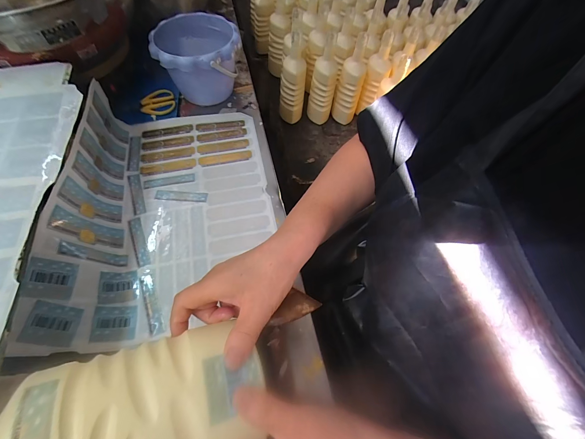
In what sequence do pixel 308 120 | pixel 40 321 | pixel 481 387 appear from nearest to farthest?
pixel 481 387
pixel 40 321
pixel 308 120

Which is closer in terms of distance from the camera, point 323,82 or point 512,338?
point 512,338

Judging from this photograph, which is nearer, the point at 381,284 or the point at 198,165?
the point at 381,284

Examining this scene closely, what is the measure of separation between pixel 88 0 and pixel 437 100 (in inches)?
18.96

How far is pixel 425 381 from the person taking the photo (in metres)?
0.251

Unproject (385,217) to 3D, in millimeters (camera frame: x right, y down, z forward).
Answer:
(97, -2, 286)

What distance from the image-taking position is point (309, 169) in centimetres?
82.6

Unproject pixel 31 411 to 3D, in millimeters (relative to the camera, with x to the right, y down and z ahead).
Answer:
(-173, 127, 183)

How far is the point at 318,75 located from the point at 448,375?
77.6 centimetres

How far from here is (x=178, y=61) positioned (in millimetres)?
449

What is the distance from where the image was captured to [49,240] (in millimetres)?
325

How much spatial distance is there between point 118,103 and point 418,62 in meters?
0.840

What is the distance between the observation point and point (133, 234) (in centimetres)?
41.7

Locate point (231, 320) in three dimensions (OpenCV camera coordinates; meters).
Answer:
(-0.061, 0.100, 0.275)

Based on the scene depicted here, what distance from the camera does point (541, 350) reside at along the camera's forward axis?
0.162 m

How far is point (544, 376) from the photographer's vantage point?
0.164 meters

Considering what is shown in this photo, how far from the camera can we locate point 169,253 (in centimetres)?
40.1

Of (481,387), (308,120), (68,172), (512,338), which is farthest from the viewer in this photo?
(308,120)

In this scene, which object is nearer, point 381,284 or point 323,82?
point 381,284

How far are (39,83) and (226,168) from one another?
0.271 m

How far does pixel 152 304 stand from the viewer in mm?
371

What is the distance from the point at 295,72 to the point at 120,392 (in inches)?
31.27

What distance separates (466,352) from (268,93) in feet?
4.065
